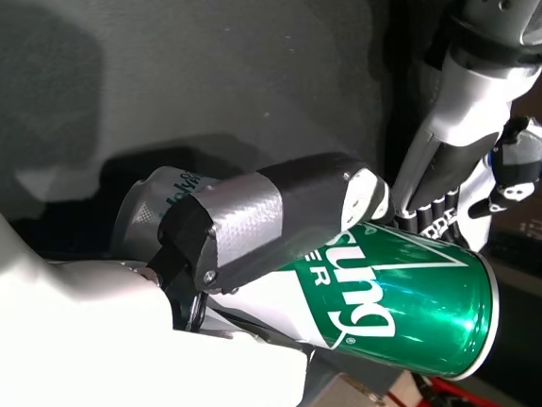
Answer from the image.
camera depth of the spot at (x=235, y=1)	6.8 inches
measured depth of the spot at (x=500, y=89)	8.8 inches
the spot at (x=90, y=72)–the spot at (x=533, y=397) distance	129.9 inches
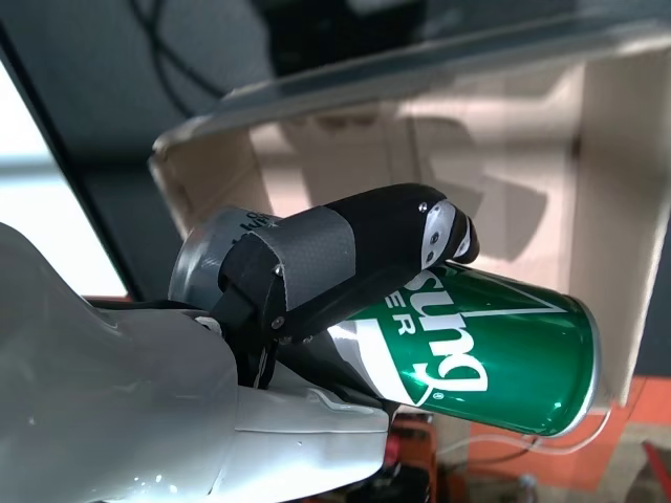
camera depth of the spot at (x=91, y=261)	14.9 inches
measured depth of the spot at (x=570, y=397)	4.6 inches
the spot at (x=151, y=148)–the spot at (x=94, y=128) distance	1.7 inches
